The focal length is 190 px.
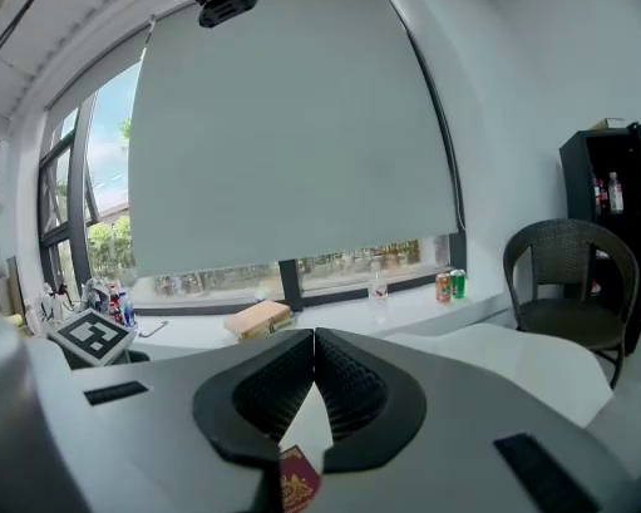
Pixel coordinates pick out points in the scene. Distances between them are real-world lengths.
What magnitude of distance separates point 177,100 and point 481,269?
1.736 metres

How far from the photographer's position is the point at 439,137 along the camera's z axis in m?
0.755

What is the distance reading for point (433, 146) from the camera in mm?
762

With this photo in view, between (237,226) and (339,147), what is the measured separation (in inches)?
22.36

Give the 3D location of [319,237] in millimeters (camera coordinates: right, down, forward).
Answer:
(-5, -81, 812)

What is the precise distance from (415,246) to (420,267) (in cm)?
12.6

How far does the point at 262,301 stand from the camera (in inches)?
35.56

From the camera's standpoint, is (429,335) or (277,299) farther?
(277,299)

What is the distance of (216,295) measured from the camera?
0.985 m

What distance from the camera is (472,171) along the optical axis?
0.685 metres

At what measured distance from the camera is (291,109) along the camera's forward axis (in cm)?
69.6

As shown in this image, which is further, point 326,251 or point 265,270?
point 265,270

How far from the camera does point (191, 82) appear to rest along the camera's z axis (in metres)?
0.622

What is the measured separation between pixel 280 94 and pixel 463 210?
1.046 m

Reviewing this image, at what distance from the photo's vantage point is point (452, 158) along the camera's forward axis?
76.5cm

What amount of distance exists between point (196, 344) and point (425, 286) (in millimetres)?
1082

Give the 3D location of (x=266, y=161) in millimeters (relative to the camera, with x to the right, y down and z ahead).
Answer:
(-233, -410, 736)

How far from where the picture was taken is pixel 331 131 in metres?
0.727

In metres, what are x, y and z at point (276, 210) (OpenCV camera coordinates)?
(-0.188, -0.197, 0.778)

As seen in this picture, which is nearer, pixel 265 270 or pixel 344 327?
pixel 344 327

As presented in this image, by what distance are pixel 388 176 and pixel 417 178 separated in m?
0.149
